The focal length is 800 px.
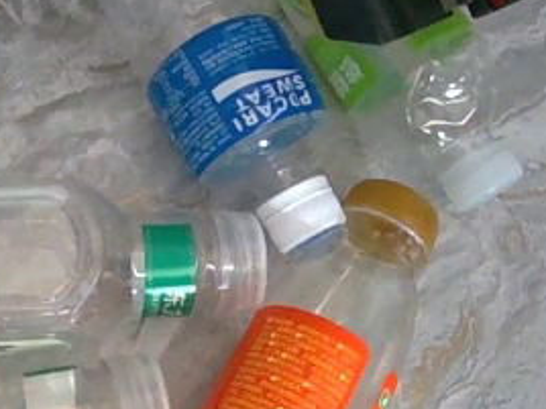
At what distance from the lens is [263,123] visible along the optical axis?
11.93 inches

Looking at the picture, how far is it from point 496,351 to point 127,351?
16.0cm

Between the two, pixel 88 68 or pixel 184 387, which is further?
pixel 88 68

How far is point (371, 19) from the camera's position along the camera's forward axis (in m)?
0.292

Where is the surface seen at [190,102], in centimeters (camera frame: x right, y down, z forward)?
(-3.2, -4.0, 30.8)

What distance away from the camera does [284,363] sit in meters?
0.280

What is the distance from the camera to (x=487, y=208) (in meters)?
0.389

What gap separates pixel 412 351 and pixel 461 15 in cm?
14.3

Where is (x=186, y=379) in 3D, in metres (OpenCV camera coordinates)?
(-0.035, 0.069, 0.323)

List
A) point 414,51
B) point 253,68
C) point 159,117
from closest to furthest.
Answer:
point 253,68 → point 159,117 → point 414,51

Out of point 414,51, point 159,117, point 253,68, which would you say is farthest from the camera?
point 414,51

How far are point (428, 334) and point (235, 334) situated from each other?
86 millimetres

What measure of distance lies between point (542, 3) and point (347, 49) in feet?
0.480

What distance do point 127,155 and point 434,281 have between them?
0.483 feet

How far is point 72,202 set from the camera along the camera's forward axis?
28.2 cm

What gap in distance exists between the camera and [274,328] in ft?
0.953

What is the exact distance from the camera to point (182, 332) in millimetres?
329

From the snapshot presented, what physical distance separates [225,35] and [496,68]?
173mm

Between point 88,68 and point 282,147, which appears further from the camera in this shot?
point 88,68

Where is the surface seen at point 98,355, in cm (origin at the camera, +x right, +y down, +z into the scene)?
(-6.6, 5.7, 30.1)

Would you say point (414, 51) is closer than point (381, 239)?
No

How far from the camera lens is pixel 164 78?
315 millimetres

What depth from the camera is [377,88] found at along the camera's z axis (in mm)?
359
